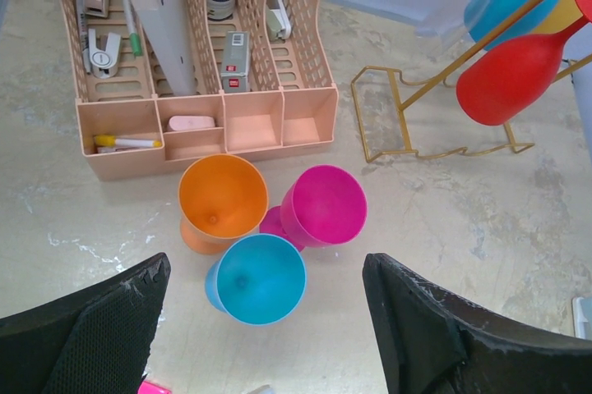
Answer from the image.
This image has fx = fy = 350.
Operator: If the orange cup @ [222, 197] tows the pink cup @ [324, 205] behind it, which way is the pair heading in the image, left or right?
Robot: Left.
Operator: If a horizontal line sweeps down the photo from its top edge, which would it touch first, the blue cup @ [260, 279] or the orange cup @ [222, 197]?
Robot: The orange cup.
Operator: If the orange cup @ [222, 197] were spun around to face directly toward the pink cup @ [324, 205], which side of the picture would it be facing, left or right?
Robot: Right.
